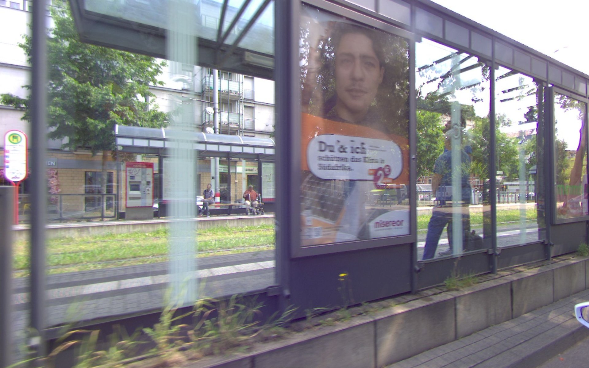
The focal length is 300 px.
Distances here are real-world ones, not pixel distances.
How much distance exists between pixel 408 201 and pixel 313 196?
0.98m

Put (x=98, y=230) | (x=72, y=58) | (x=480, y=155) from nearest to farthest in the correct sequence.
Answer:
(x=72, y=58), (x=480, y=155), (x=98, y=230)

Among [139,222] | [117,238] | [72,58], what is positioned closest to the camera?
[72,58]

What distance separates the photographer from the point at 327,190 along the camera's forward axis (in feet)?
7.76

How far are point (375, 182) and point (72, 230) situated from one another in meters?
9.06

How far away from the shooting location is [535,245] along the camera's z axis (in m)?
4.15

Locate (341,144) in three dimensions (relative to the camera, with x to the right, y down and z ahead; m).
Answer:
(0.36, -0.32, 2.42)

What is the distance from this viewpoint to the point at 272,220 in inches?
452

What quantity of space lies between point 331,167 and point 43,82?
180 cm

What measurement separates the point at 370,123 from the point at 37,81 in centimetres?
218

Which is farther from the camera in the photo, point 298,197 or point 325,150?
point 325,150

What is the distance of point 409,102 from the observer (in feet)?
9.04

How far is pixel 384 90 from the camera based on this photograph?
2.65 metres

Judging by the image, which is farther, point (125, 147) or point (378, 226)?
point (125, 147)

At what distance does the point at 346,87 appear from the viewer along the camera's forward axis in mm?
2421

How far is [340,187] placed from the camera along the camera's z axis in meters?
2.44

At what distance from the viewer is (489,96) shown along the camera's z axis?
11.5 feet

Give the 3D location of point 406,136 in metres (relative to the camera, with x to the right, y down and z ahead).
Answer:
(0.99, -0.43, 2.73)

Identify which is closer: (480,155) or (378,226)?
(378,226)

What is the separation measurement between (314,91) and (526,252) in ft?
12.3

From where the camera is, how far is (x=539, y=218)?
418 cm

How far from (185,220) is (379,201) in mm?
8554

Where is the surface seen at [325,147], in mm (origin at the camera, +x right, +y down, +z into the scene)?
(227, -294, 2351)
